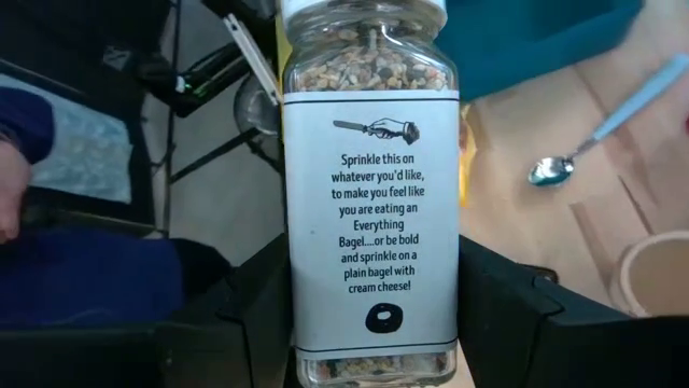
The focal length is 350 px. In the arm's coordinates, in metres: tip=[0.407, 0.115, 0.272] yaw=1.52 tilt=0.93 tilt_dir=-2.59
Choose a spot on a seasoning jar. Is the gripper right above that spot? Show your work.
Seasoning jar: at (368, 183)
Spot straight below the gripper: (377, 251)
Gap right in the image: about 0.016 m, ignoring height (the point only appears left of the landing spot because of the viewpoint)
Gap up in the image: about 0.010 m
Image right, in the arm's axes = (cos(yaw), sin(yaw)) = (cos(1.52), sin(1.52)) = (0.051, 0.999)
Image up, in the arm's axes = (-sin(yaw), cos(yaw)) = (-0.999, 0.051)
Move = gap right * image right + gap up * image up = 0.016 * (0.051, 0.999) + 0.010 * (-0.999, 0.051) = (-0.009, 0.016) m
Target = tip + move = (0.407, 0.115) + (-0.009, 0.016) = (0.398, 0.131) m
Distance to move = sqrt((-0.009)^2 + 0.016^2) = 0.018 m
Lined up (within 0.02 m)? 0.018 < 0.02, so yes
